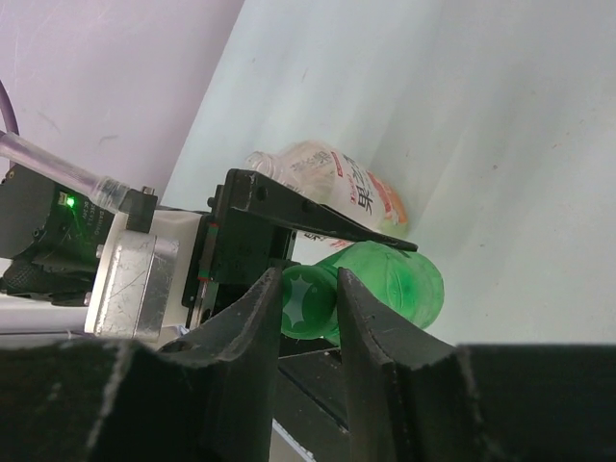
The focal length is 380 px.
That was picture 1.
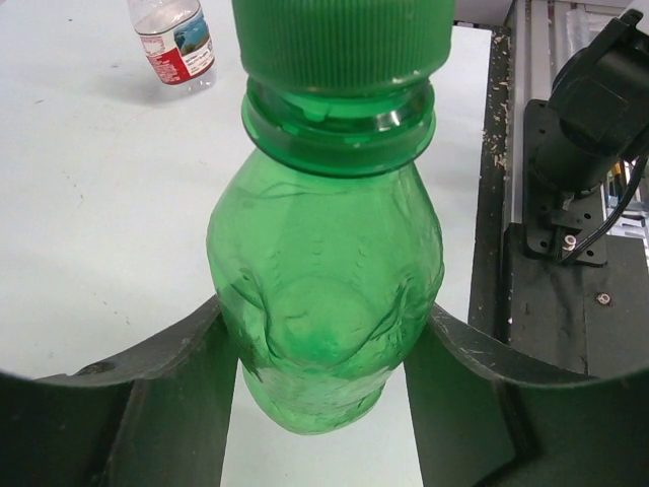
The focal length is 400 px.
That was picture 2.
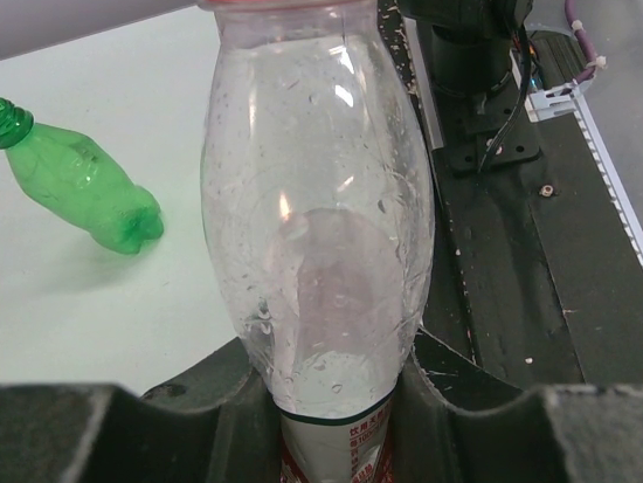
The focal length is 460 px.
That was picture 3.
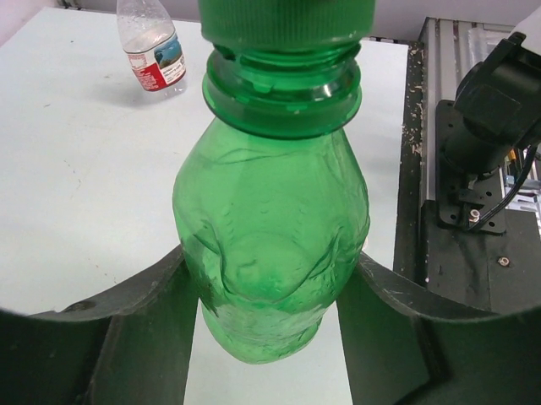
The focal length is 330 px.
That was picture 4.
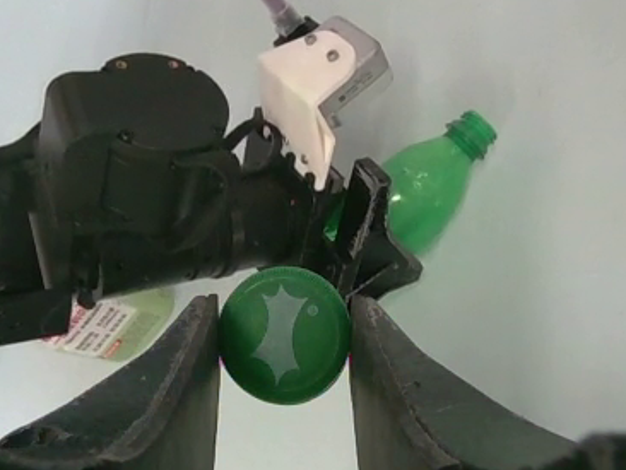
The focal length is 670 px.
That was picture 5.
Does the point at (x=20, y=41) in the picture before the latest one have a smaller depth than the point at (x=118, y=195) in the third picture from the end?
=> No.
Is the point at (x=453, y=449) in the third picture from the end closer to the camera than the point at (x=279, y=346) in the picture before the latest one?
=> Yes.
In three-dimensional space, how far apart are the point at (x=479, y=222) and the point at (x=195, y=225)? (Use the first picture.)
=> 12.5 inches.
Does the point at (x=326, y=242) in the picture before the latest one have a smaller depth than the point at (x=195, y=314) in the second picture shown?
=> Yes.
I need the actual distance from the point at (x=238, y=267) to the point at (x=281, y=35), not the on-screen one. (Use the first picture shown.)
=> 22.8 inches.
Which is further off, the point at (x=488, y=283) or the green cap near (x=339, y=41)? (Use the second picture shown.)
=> The point at (x=488, y=283).
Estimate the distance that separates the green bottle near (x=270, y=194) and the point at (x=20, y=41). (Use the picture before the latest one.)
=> 29.4 inches.
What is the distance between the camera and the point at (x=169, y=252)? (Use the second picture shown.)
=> 14.7 inches.
